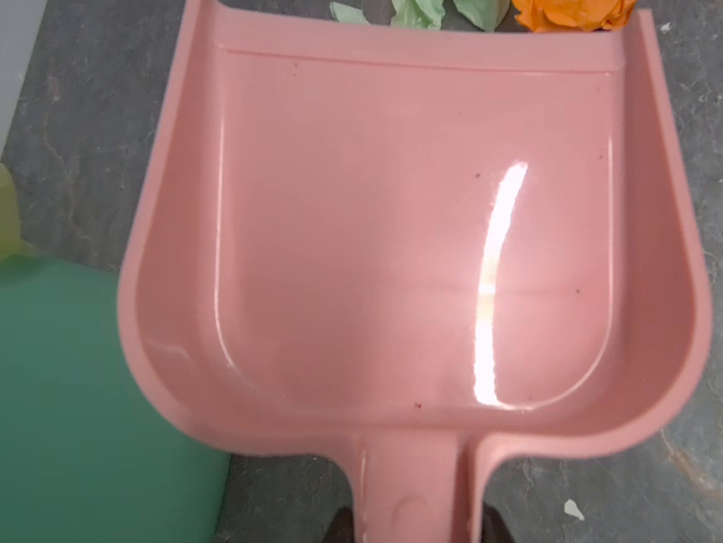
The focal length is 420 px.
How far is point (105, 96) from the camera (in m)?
0.392
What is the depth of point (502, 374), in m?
0.123
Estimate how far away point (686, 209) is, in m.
0.109
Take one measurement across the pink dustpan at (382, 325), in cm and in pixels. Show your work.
Physical size: about 13.1 cm
Endpoints: (118, 309), (708, 346)
Size in pixels = sqrt((708 - 118)^2 + (346 - 309)^2) = 591 px
